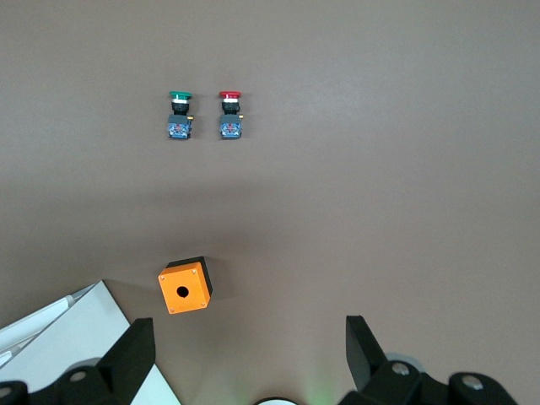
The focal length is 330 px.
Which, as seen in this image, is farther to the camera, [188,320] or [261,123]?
[188,320]

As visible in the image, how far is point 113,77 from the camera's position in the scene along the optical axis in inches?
22.55

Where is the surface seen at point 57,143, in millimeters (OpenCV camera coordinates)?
(-396, -111, 598)

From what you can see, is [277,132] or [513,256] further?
[513,256]

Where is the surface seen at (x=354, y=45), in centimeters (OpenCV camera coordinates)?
(14.2, -27.1, 55.7)

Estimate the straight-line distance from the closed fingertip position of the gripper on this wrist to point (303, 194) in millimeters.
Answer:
460

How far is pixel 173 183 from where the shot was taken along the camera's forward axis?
611 millimetres

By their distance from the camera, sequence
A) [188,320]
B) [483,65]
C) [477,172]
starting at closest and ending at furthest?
1. [483,65]
2. [477,172]
3. [188,320]

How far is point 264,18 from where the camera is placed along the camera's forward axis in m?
0.550

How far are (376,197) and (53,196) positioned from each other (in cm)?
61.3

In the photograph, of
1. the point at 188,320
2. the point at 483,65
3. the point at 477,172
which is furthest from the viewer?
the point at 188,320

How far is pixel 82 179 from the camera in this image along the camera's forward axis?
0.611 metres

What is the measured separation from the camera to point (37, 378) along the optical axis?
426mm

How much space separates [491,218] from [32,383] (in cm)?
77.9

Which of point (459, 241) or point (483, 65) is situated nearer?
point (483, 65)

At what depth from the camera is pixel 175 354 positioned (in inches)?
26.96

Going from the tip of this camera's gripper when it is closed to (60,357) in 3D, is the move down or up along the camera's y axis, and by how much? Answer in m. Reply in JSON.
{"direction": "down", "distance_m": 0.164}

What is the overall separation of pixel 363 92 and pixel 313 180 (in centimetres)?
17.7

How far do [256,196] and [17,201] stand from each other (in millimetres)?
460

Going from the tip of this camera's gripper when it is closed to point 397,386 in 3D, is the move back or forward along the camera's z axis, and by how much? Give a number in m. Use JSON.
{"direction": "back", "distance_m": 0.068}

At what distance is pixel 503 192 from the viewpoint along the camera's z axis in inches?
23.83

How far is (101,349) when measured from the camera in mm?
556

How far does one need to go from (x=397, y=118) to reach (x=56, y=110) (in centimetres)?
61.6

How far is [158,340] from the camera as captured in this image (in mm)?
678

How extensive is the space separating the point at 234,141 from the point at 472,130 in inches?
16.98

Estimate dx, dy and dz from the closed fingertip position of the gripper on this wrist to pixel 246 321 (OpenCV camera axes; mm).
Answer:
(-41, 182, 504)

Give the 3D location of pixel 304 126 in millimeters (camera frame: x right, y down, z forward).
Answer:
(58, -138, 587)
